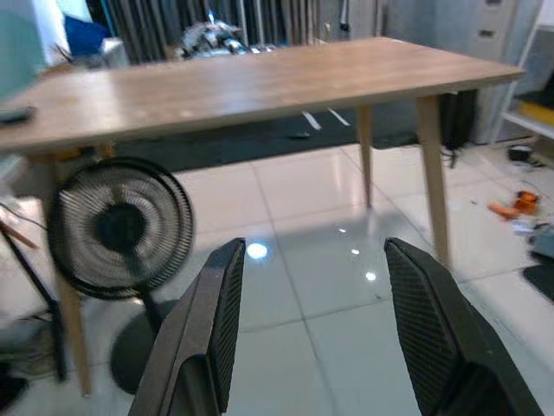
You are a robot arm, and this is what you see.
[INFO] point (478, 277) depth (from camera): 1106 mm
[INFO] which nearer point (434, 319) or point (540, 303): Point (434, 319)
[INFO] point (443, 272) depth estimate: 85 mm
[INFO] camera depth of point (89, 380): 874 mm
[INFO] d(point (478, 277), point (443, 272)): 1203 mm
[INFO] point (223, 275)-to-point (122, 226) depth gap: 651 mm
